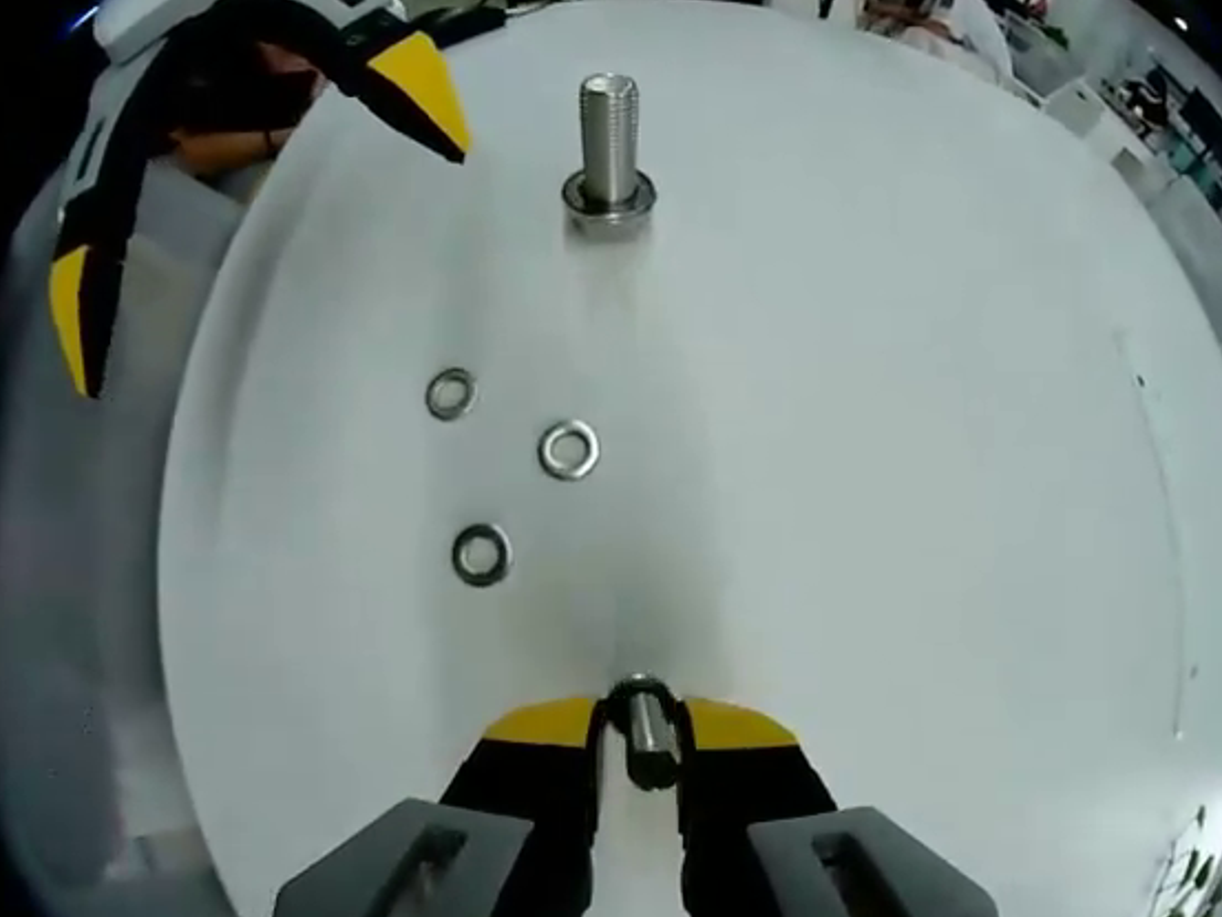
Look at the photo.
### Camera-to-small washer at pixel column 573, row 429 range, in mm? Just the number.
146

### I'd like to know the width of the small washer at pixel column 573, row 429. Answer in mm. Just the number.
19

